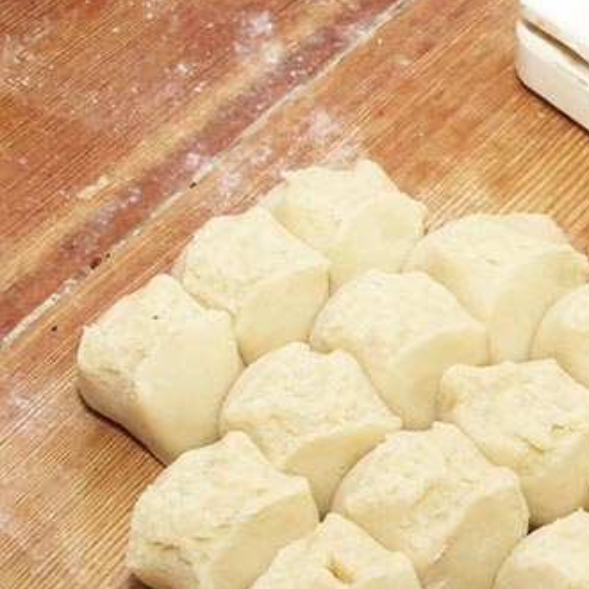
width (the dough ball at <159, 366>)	5.5 centimetres
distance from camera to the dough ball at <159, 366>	69.7 centimetres
